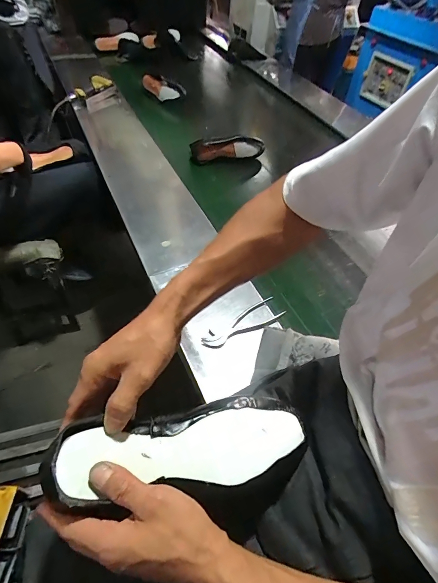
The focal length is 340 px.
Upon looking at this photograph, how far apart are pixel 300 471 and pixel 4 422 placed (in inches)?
54.81

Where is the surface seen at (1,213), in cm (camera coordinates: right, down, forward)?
(-69.0, -24.6, 106.2)

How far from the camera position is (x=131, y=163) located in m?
1.131

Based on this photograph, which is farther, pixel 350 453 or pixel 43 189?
pixel 43 189

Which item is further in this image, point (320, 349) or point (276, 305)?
point (276, 305)

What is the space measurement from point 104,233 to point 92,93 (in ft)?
1.998

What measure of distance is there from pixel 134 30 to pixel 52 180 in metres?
1.494

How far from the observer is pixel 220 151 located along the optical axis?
1.193 m

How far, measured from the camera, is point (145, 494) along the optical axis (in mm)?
283

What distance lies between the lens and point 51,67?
1617 mm

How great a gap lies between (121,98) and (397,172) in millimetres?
1534

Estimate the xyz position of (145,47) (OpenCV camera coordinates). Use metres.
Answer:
(-0.443, -1.464, 2.007)

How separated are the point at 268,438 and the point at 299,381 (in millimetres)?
126

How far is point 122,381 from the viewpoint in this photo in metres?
0.321

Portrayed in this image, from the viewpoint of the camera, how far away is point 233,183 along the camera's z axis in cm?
128.3

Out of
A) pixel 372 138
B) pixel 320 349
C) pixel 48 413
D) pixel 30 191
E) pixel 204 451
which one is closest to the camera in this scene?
pixel 372 138

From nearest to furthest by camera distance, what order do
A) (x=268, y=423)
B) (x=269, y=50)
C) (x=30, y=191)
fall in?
(x=268, y=423) < (x=30, y=191) < (x=269, y=50)

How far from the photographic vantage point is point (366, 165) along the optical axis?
31.3 centimetres

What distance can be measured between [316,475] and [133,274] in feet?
4.336

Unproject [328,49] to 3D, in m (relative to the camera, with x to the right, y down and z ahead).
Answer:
(0.706, -1.560, 2.163)

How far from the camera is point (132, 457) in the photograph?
327 mm

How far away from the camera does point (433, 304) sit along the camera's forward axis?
286 millimetres

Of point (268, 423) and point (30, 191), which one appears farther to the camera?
point (30, 191)
